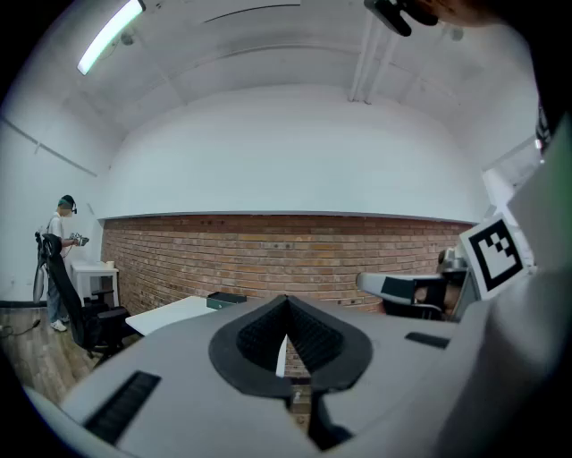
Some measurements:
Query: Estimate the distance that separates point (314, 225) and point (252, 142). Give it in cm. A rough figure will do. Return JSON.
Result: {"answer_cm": 86}
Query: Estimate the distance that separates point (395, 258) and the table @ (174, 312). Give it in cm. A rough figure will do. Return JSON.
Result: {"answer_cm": 165}
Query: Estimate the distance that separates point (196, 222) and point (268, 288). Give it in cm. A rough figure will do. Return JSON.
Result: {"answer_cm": 84}
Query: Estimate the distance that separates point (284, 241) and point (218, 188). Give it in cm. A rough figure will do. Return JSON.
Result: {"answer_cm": 65}
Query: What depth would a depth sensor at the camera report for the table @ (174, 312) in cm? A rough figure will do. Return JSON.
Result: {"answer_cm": 62}
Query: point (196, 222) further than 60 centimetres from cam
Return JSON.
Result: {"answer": true}
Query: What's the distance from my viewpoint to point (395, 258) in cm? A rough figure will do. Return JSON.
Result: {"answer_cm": 93}
